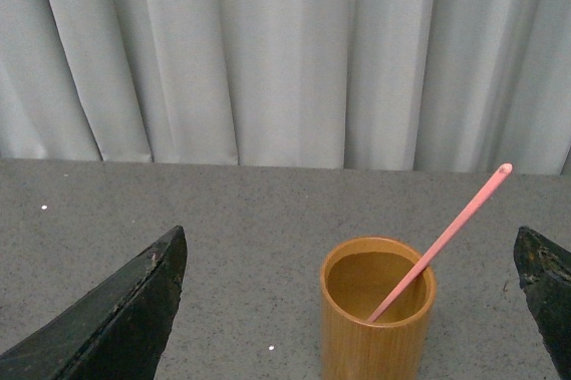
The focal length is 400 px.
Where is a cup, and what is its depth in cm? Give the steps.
Location: (379, 352)
Edges: (321, 309), (431, 309)
Size in the image = 431 - 321 = 110 px
Real size: about 7.5 cm
Distance = focal length * real size / size in the image = 400 * 7.5 / 110 = 27.3 cm
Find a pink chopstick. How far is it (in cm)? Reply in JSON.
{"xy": [500, 176], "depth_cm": 25.0}
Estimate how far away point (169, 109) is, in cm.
58.9
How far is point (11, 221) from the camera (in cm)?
52.8
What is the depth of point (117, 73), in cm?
56.9
